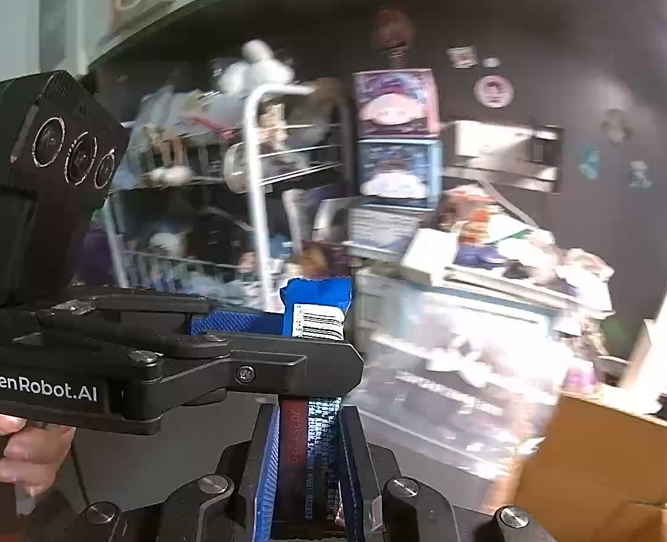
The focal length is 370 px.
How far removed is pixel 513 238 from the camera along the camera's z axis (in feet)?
1.527

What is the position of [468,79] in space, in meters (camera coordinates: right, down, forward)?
(0.203, -0.291, 0.472)

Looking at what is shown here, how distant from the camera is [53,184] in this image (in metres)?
0.089

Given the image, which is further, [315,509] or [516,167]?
[516,167]

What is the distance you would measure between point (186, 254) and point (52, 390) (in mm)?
491

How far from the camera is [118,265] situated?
594 mm

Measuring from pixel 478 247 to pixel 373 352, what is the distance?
178 mm

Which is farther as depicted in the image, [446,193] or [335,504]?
[446,193]

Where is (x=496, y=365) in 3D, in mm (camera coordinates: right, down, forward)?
(178, 96, 362)

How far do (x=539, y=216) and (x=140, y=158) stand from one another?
0.602m

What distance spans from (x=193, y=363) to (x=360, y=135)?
0.414 m

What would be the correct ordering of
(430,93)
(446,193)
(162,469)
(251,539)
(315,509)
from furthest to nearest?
(446,193), (430,93), (162,469), (315,509), (251,539)

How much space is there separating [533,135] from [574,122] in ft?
0.234

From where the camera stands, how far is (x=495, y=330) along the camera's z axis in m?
0.376

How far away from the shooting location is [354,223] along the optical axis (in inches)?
19.14

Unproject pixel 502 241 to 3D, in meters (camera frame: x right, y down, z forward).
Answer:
(0.223, -0.045, 0.450)

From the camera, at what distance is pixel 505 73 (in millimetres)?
441

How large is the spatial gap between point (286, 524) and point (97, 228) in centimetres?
76.8

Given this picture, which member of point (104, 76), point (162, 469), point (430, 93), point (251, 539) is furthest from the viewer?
point (104, 76)

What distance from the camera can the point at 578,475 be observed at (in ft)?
0.585

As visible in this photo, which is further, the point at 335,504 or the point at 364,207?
the point at 364,207

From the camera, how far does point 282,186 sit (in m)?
0.558

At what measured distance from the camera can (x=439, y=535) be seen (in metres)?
0.056
